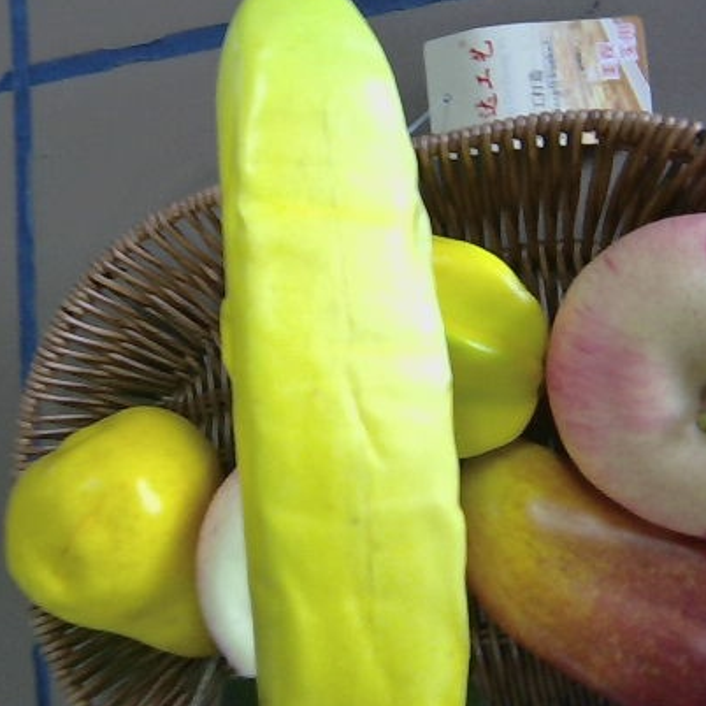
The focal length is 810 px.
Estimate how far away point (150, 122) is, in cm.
34.6
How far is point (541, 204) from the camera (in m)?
0.26
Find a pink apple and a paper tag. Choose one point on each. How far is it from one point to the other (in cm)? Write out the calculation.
Pink apple: at (691, 359), depth ≈ 19.3 cm
Paper tag: at (550, 65), depth ≈ 27.4 cm
Difference in the image plane ≈ 9.2 cm
Depth difference = 27.4 - 19.3 = 8.1 cm
Total distance = sqrt(difference in the image plane^2 + depth difference^2) = sqrt(9.2^2 + 8.1^2) = 12.3 cm
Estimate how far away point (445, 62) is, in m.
0.28
